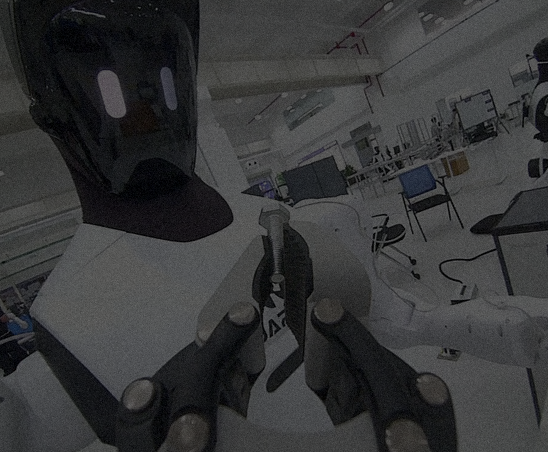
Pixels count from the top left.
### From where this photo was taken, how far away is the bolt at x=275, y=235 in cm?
12.9 centimeters

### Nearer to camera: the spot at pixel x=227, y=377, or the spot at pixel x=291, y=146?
the spot at pixel x=227, y=377

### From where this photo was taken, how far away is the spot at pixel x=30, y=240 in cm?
486.4 centimeters

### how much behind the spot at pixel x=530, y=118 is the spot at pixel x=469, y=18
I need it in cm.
353.6 centimeters

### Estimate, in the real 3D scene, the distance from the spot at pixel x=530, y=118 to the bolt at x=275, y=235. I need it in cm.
204.0 centimeters

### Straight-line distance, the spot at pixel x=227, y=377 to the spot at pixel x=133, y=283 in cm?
20.1 centimeters

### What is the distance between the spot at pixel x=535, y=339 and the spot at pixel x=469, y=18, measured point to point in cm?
695.9 centimeters

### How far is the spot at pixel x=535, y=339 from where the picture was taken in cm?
34.7 centimeters

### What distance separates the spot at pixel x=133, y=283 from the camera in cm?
24.7 centimeters

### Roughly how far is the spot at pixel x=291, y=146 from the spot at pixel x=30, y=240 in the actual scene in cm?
487.3 centimeters

